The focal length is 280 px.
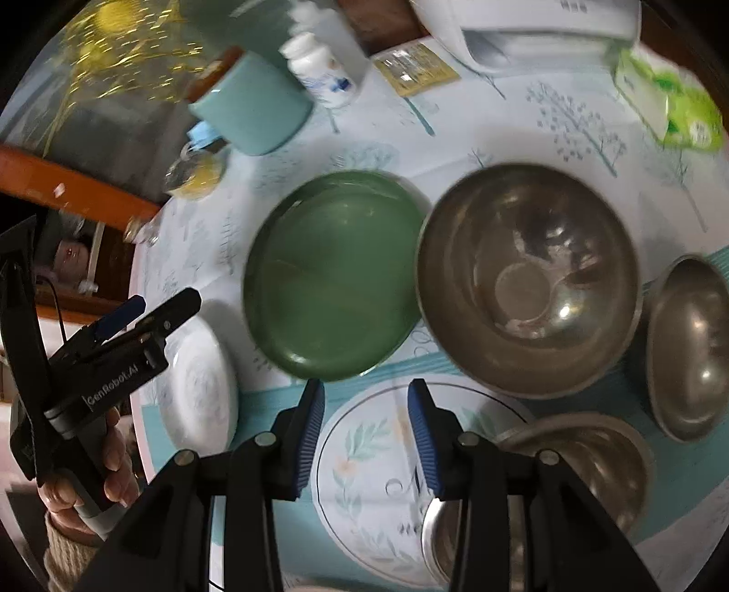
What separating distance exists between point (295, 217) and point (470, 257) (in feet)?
0.55

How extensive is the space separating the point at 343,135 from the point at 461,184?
0.18m

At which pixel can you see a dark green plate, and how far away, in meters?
(333, 273), 0.223 meters

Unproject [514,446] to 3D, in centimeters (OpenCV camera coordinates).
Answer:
(7.5, 6.8, 11.5)

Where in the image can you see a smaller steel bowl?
(693,346)

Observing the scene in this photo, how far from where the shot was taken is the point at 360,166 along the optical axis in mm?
231

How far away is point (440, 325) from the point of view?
127 millimetres

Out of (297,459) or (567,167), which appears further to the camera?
(567,167)

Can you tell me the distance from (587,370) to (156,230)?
0.63m

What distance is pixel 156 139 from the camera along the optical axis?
1.021 feet

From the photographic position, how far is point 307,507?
20.6 centimetres

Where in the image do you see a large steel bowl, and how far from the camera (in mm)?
[529,283], 138 mm

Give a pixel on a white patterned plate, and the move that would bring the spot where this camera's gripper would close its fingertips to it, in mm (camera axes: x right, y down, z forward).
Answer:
(196, 387), offset (-209, 55, 159)

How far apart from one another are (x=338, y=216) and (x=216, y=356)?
0.657ft

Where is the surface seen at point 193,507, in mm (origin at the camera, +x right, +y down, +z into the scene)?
(-42, 48, 46)

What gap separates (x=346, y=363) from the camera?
20.3 centimetres

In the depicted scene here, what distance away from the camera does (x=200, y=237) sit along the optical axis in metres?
0.33

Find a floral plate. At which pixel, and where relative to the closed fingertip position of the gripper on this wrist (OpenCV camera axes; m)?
(365, 478), offset (-0.002, 0.093, 0.061)

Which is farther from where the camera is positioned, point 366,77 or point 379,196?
point 366,77

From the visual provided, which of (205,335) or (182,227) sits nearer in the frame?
(205,335)

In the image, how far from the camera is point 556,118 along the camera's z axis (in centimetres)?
15.8

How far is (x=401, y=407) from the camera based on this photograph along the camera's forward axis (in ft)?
0.62
